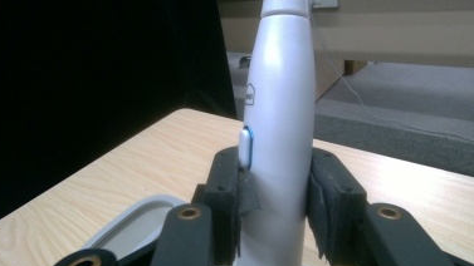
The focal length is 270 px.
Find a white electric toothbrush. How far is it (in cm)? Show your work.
Pixel: (275, 134)
Opposite edges: (239, 148), (310, 152)
Size in pixels = √((310 − 239)² + (152 − 148)²) = 71 px
Actual size ≈ 2.3 cm
Depth = focal length × actual size / size in pixels = 270 × 2.3 / 71 = 8.7 cm
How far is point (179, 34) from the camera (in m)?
1.10
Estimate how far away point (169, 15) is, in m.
1.04
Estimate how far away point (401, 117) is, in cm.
145.3
